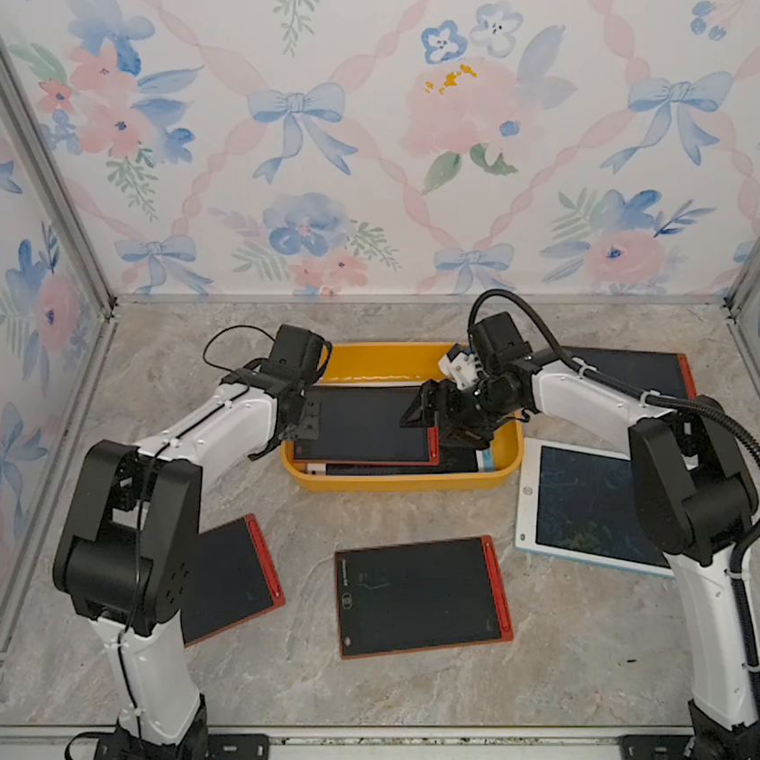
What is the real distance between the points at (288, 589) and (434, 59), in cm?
75.8
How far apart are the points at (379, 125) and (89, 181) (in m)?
0.476
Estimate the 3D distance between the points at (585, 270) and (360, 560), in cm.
67.6
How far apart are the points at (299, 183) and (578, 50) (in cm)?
45.7
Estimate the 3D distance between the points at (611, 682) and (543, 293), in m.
0.696
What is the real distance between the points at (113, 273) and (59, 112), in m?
0.313
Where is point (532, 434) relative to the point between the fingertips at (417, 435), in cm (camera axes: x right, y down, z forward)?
18.3, 0.3, 4.2
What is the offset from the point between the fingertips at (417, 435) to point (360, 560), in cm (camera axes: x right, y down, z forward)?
-8.5, 16.6, -8.3
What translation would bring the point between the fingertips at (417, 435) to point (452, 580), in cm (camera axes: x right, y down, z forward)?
4.1, 18.5, -10.7
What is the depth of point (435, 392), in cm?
94.4
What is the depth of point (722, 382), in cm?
111.6
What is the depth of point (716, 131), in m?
1.008
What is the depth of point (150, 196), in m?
1.095
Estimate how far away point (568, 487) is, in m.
0.982
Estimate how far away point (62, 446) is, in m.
1.087
